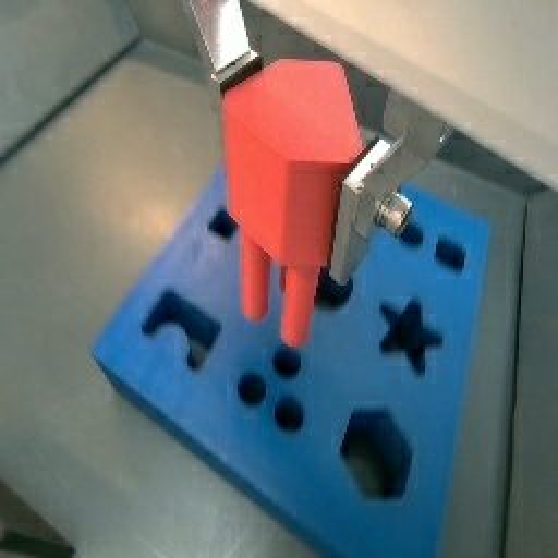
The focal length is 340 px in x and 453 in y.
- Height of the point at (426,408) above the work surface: 48 mm
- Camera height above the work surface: 254 mm
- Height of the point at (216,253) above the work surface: 49 mm
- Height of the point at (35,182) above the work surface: 0 mm
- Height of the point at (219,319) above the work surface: 49 mm
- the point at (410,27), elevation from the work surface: 221 mm
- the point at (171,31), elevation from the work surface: 21 mm
